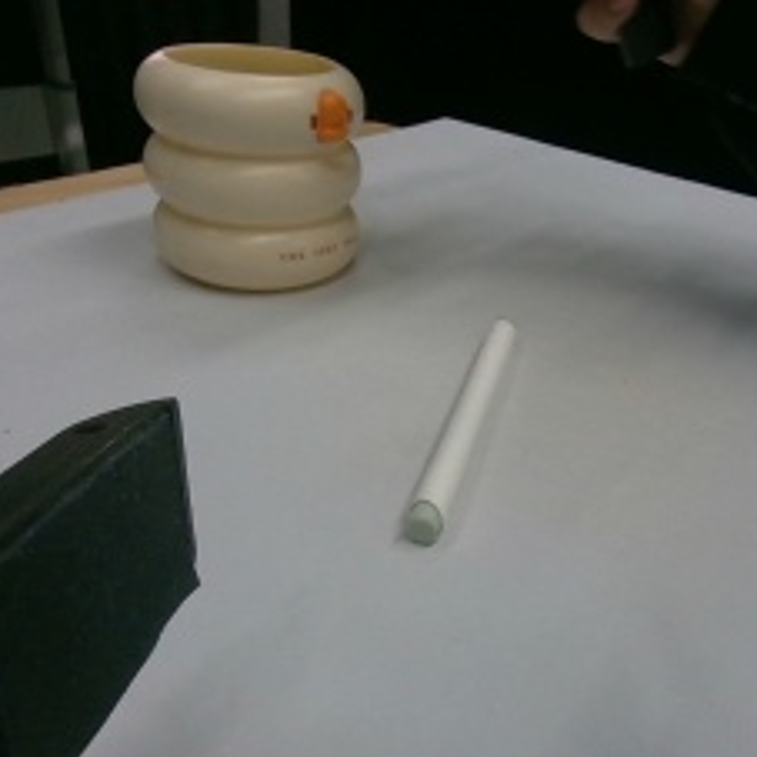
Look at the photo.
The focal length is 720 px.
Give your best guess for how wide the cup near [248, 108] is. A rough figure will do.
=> Around 10 cm
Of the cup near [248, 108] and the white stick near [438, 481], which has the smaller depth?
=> The white stick
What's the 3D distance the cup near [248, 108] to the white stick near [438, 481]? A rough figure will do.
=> Around 19 cm
